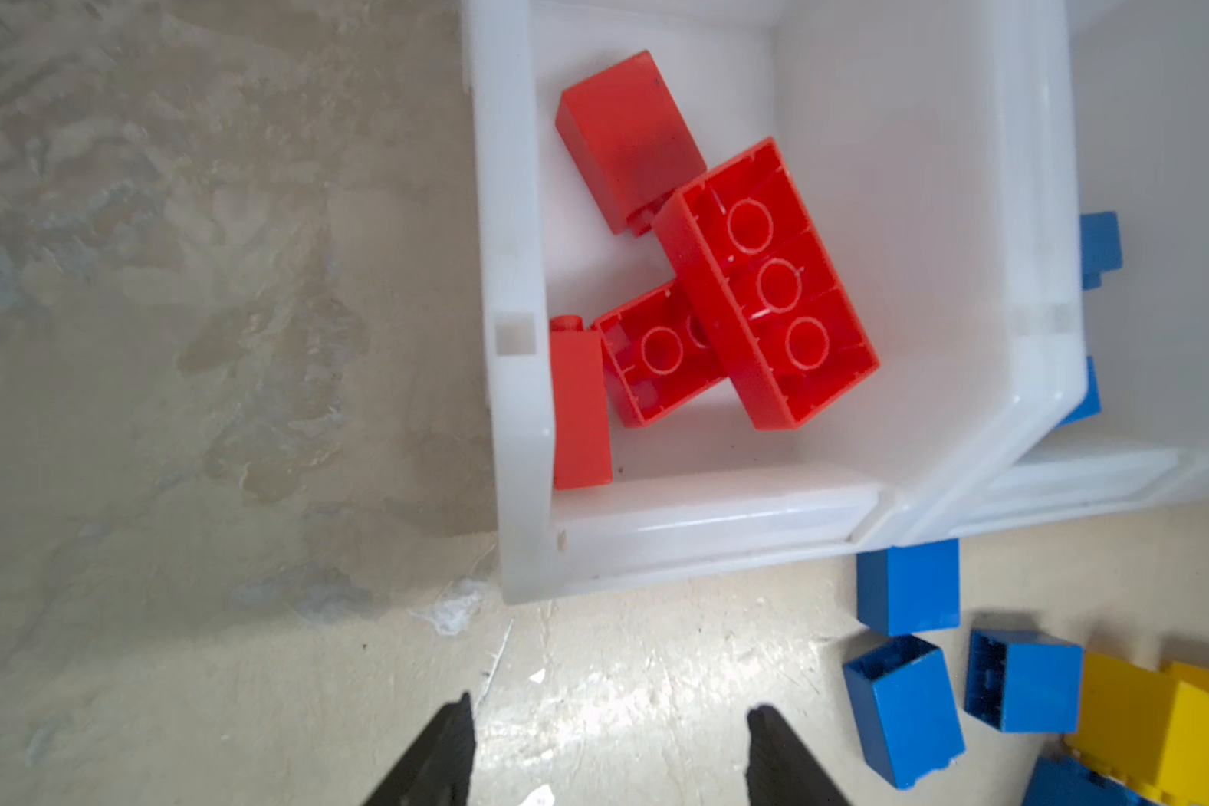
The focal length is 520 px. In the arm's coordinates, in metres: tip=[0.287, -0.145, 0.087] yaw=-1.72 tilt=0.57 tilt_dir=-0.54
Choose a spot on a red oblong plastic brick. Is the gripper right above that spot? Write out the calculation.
Red oblong plastic brick: pixel (661, 360)
Spot straight below the gripper: (555, 628)
Gap right in the image ≈ 0.028 m
Gap up in the image ≈ 0.078 m
Image right, in the arm's axes = (cos(yaw), sin(yaw)) = (cos(-1.72), sin(-1.72)) = (-0.149, -0.989)
Image up, in the arm's axes = (-sin(yaw), cos(yaw)) = (0.989, -0.149)
Move = gap right × image right + gap up × image up = 0.028 × (-0.149, -0.989) + 0.078 × (0.989, -0.149) = (0.073, -0.039) m
Goal = tip + move = (0.287, -0.145) + (0.073, -0.039) = (0.360, -0.184) m
Distance to move = √(0.073² + (-0.039)²) = 0.083 m
Lined up (within 0.02 m)? 0.083 ≥ 0.02, so no
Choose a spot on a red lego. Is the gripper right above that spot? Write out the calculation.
Red lego: pixel (732, 225)
Spot straight below the gripper: (555, 628)
Gap right in the image ≈ 0.040 m
Gap up in the image ≈ 0.107 m
Image right, in the arm's axes = (cos(yaw), sin(yaw)) = (cos(-1.72), sin(-1.72)) = (-0.149, -0.989)
Image up, in the arm's axes = (-sin(yaw), cos(yaw)) = (0.989, -0.149)
Move = gap right × image right + gap up × image up = 0.040 × (-0.149, -0.989) + 0.107 × (0.989, -0.149) = (0.100, -0.056) m
Goal = tip + move = (0.287, -0.145) + (0.100, -0.056) = (0.387, -0.201) m
Distance to move = √(0.100² + (-0.056)²) = 0.115 m
Lined up (within 0.02 m)? 0.115 ≥ 0.02, so no
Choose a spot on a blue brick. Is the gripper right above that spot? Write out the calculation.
Blue brick: pixel (901, 695)
Spot straight below the gripper: (555, 628)
Gap right in the image ≈ 0.121 m
Gap up in the image ≈ -0.027 m
Image right, in the arm's axes = (cos(yaw), sin(yaw)) = (cos(-1.72), sin(-1.72)) = (-0.149, -0.989)
Image up, in the arm's axes = (-sin(yaw), cos(yaw)) = (0.989, -0.149)
Move = gap right × image right + gap up × image up = 0.121 × (-0.149, -0.989) + (-0.027) × (0.989, -0.149) = (-0.045, -0.116) m
Goal = tip + move = (0.287, -0.145) + (-0.045, -0.116) = (0.242, -0.261) m
Distance to move = √((-0.045)² + (-0.116)²) = 0.124 m
Lined up (within 0.02 m)? 0.124 ≥ 0.02, so no
